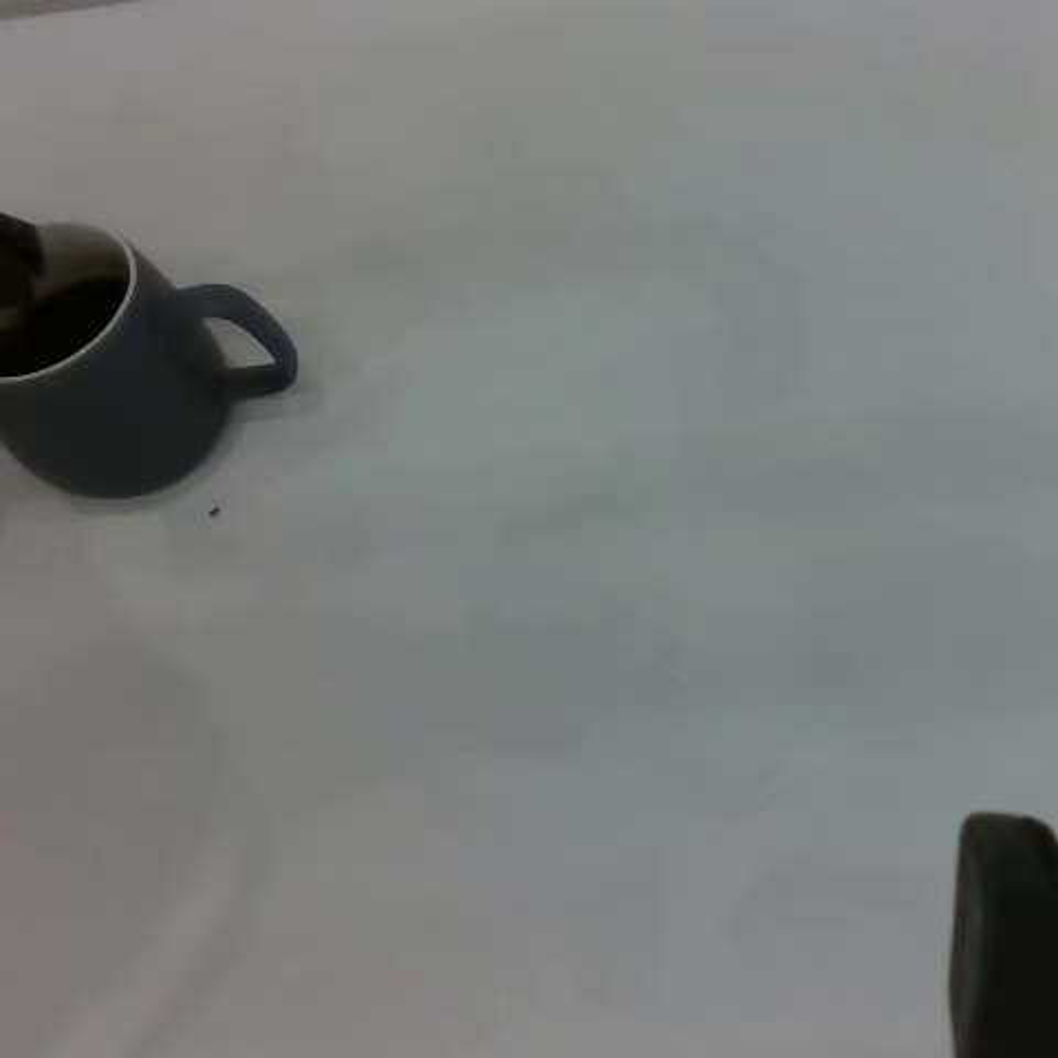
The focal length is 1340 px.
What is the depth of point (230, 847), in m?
0.49
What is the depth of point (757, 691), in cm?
50.2
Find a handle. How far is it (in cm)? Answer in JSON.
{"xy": [188, 307], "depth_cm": 53.4}
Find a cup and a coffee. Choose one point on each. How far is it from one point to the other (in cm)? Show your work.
Cup: at (120, 391), depth ≈ 51.7 cm
Coffee: at (67, 318), depth ≈ 55.0 cm
Gap across the image ≈ 4.9 cm
Depth gap = 55.0 - 51.7 = 3.3 cm
Distance = √(gap across the image² + depth gap²) = √(4.9² + 3.3²) = 5.9 cm
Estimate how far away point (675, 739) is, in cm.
49.5
